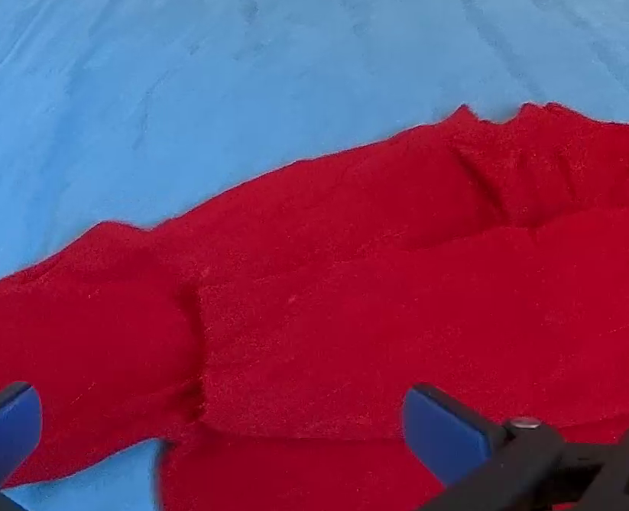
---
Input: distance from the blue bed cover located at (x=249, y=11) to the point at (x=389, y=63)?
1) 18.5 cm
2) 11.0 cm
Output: 1
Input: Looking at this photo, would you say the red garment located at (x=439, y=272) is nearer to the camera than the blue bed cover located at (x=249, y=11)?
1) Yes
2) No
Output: 1
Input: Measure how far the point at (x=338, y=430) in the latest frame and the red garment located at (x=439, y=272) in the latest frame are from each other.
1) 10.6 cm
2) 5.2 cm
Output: 1
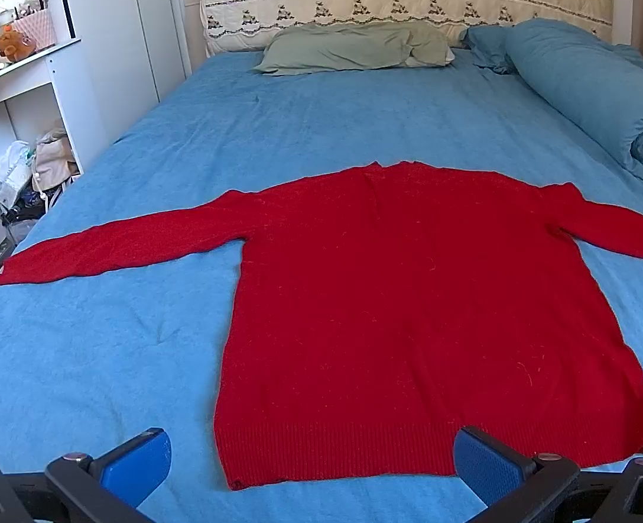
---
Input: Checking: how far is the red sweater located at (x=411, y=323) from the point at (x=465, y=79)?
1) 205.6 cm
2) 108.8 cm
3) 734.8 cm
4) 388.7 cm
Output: 2
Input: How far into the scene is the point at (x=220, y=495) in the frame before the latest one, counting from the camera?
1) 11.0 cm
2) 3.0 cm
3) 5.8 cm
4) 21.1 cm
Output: 4
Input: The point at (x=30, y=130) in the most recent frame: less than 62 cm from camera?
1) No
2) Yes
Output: 1
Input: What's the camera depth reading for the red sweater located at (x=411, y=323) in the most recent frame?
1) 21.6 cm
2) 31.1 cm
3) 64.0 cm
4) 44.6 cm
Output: 4
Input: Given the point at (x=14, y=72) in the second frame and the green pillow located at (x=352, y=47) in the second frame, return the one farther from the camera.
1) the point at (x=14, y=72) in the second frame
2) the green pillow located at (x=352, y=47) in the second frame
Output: 2
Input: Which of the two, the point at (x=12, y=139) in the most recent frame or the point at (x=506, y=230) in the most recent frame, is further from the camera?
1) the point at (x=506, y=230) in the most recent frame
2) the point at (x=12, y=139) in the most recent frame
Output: 2
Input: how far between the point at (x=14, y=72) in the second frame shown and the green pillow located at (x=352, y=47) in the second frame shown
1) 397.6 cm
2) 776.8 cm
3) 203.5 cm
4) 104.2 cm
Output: 4
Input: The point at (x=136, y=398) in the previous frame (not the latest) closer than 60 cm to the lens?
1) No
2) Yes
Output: 2
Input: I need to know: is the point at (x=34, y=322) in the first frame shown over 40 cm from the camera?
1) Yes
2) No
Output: 2
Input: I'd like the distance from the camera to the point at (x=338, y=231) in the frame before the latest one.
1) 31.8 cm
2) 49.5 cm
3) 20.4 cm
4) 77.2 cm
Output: 1
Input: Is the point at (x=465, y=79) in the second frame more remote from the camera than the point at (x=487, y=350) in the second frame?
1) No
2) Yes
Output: 2
